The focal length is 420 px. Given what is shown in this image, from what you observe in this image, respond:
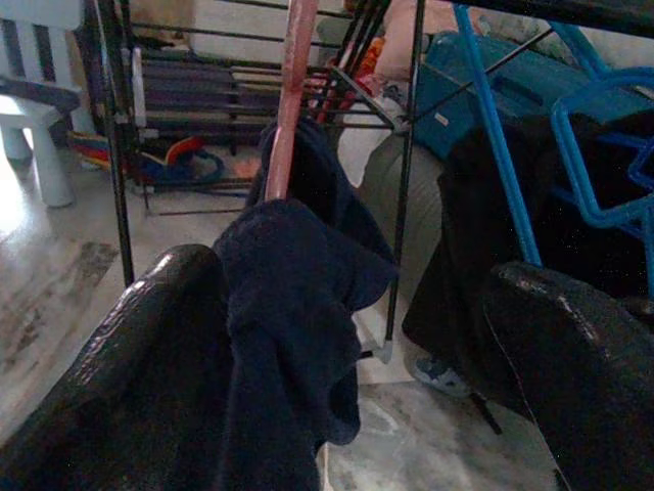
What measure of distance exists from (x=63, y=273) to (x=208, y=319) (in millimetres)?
1106

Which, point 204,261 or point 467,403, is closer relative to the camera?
point 204,261

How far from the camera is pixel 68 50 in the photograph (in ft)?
3.552

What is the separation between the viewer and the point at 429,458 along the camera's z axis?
840 mm

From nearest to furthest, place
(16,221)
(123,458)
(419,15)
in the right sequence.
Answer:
(123,458)
(419,15)
(16,221)

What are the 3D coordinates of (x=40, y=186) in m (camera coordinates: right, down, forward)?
(-0.806, -0.162, 1.147)

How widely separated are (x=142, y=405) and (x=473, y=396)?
1026 millimetres

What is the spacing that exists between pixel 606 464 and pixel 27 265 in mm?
1221

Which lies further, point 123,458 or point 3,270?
point 3,270

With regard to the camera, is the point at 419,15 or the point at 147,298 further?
the point at 419,15

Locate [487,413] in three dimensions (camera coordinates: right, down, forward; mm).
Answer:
(358, 384, 941)

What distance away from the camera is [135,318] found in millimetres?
66

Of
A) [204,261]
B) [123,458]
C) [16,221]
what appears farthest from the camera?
[16,221]

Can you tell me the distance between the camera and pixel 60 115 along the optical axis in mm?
1094

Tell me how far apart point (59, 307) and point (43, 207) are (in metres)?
0.396

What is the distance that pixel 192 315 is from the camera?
81mm

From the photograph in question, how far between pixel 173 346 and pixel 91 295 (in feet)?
3.462

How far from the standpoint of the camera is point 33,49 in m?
1.071

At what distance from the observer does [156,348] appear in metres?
0.066

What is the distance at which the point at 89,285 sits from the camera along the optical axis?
993mm

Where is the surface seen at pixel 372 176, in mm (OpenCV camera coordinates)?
(105, -170, 1038)

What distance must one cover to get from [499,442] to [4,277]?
1.184 meters

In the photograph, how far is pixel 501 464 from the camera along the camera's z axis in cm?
86.4
